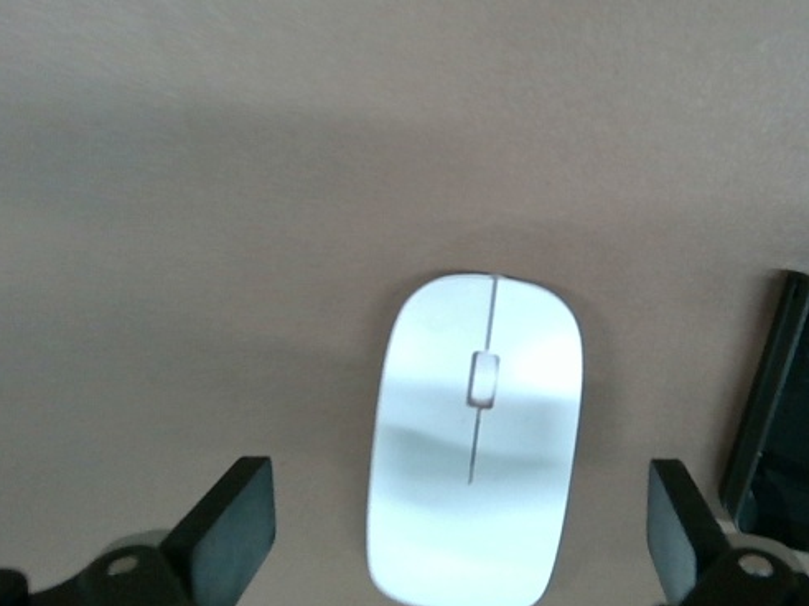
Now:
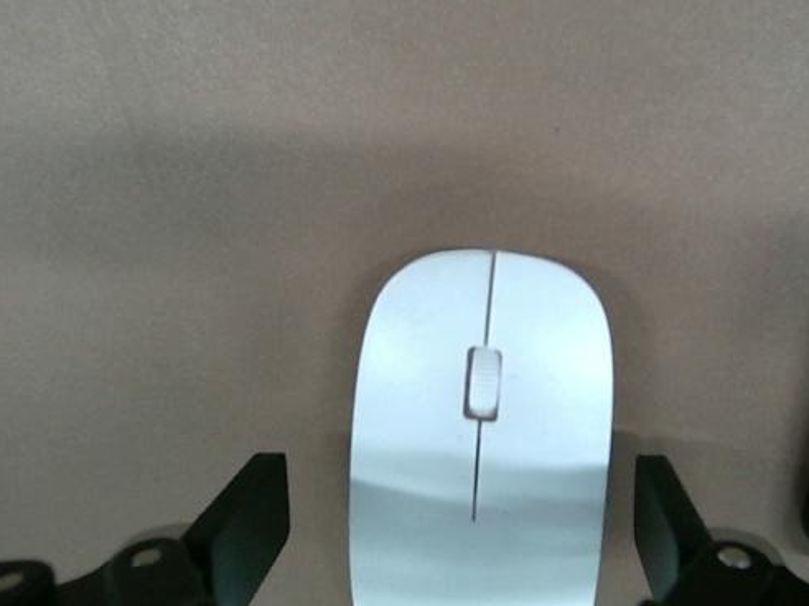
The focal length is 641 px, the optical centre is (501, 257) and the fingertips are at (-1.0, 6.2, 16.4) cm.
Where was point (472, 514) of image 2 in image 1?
[470, 478]
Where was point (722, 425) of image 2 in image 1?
[662, 417]
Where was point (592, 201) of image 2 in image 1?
[572, 240]
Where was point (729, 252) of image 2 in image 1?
[674, 285]
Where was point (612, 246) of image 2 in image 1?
[586, 275]
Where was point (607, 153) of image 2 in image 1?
[586, 204]
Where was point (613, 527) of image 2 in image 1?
[575, 491]
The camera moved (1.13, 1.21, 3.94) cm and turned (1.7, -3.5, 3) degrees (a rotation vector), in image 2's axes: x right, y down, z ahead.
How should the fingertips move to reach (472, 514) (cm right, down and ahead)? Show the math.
Match in image 1: (470, 478)
Lens distortion: small
Corrected for the turn = (470, 478) rotated by (-1.7, 3.5, -3) degrees = (521, 500)
Shift in x = 521 - 472 = 49 px
Pixels from centre = 521 - 501 = 20 px
Depth = (focal length · move right - pixels from centre · move ahead) / shift = (641 · 1.13 - 20 · 3.94) / 49 = (724.33 - 78.8) / 49 = 645.53 / 49 = 13.2 cm
Right of the camera = (x - centre x) · depth / focal length = (472 - 501) · 13.2 / 641 = -0.6 cm
Down from the camera = (y - centre y) · depth / focal length = (514 - 257) · 13.2 / 641 = 5.3 cm
From the fingertips = (right, down, depth) - fingertips = (-0.6, 5.3, 13.2) - (-1.0, 6.2, 16.4) = (0.4, -0.9, -3.2) cm
Is that point where the fingertips would close? maybe
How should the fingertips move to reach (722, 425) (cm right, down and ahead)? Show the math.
Match in image 1: (662, 417)
Lens distortion: small
Corrected for the turn = (662, 417) rotated by (-1.7, 3.5, -3) degrees = (715, 430)
Shift in x = 715 - 722 = -7 px, too small to triangulate
Depth ≈ 15.3 cm
Right of the camera = (x - centre x) · depth / focal length = (722 - 501) · 15.3 / 641 = 5.3 cm
Down from the camera = (y - centre y) · depth / focal length = (425 - 257) · 15.3 / 641 = 4.0 cm
From the fingertips = (right, down, depth) - fingertips = (5.3, 4.0, 15.3) - (-1.0, 6.2, 16.4) = (6.3, -2.2, -1.1) cm
Is that point where the fingertips would close? no
